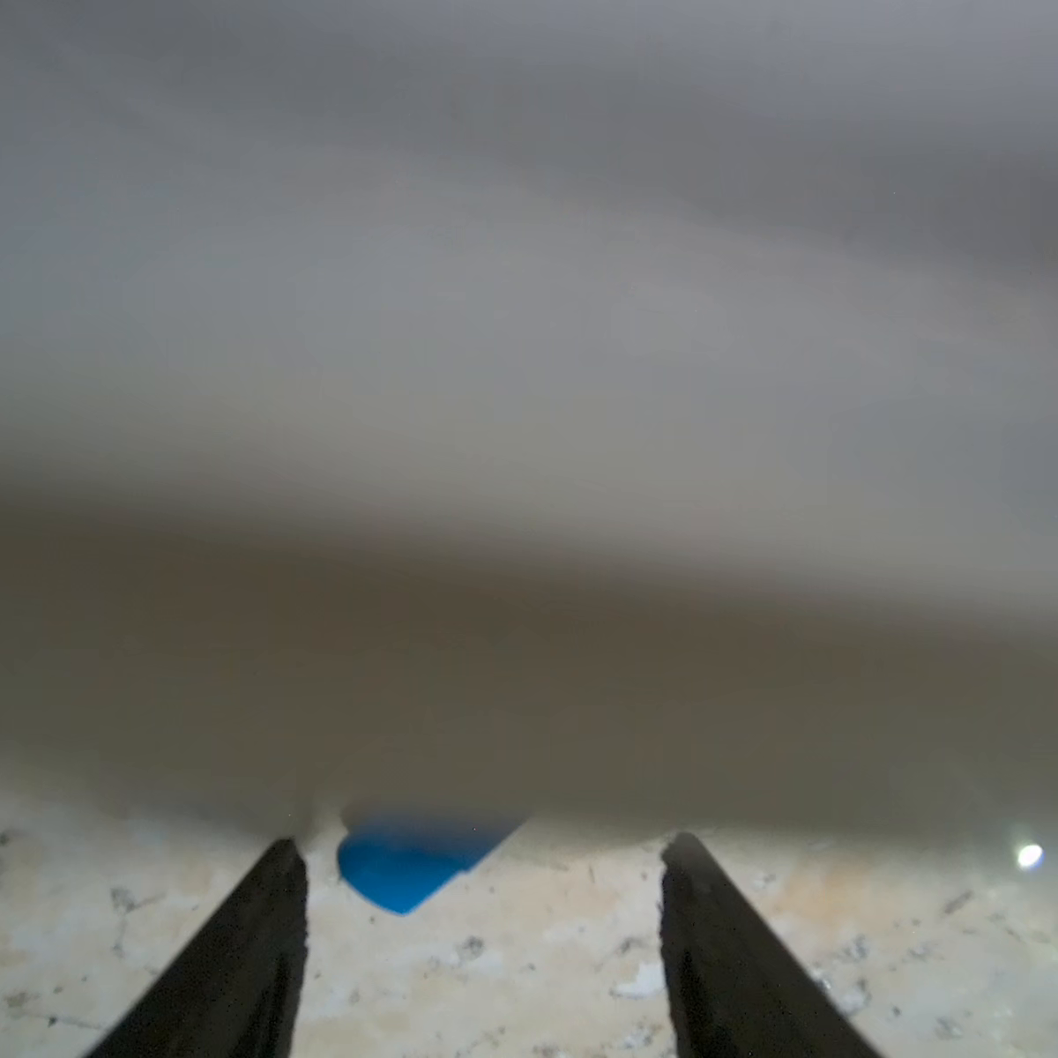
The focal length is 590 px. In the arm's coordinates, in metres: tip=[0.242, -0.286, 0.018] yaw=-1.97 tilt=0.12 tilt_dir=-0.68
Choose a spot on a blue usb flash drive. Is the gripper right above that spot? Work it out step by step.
Blue usb flash drive: at (409, 867)
Where the gripper would land: (506, 829)
Gap right in the image: about -0.016 m
Gap up in the image: about -0.006 m
Image right, in the arm's axes = (cos(yaw), sin(yaw)) = (cos(-1.97), sin(-1.97)) = (-0.389, -0.921)
Image up, in the arm's axes = (-sin(yaw), cos(yaw)) = (0.921, -0.389)
Move = gap right * image right + gap up * image up = -0.016 * (-0.389, -0.921) + (-0.006) * (0.921, -0.389) = (0.001, 0.017) m
Goal = tip + move = (0.242, -0.286) + (0.001, 0.017) = (0.243, -0.269) m
Distance to move = sqrt(0.001^2 + 0.017^2) = 0.017 m
Lined up (within 0.02 m)? 0.017 < 0.02, so yes
